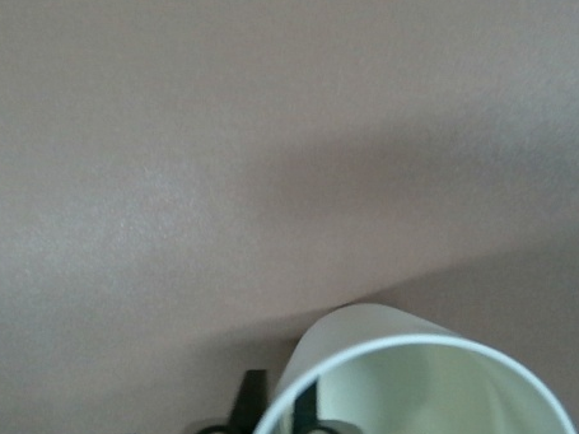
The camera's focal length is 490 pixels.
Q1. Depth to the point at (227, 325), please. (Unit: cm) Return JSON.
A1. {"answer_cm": 18.9}

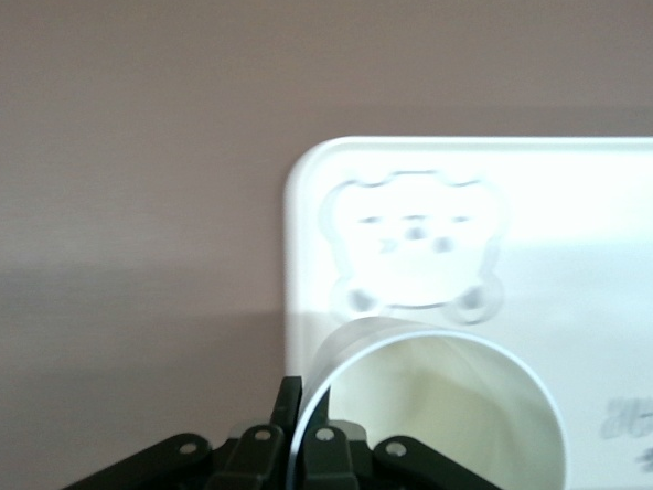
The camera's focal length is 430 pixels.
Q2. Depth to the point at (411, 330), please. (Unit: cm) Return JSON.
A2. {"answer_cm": 15.1}

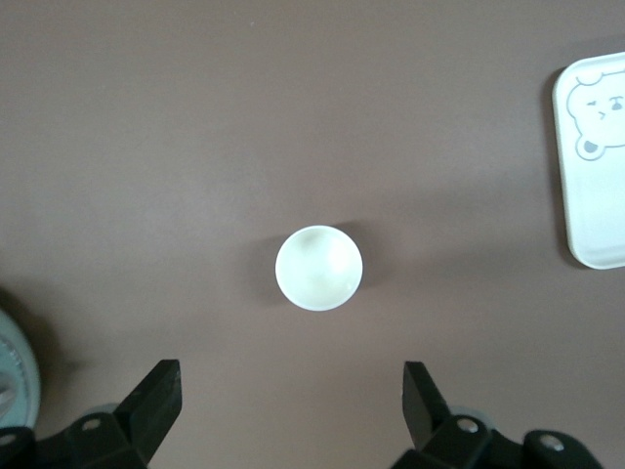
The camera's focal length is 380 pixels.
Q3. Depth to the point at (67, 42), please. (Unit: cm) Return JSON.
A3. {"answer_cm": 40.5}

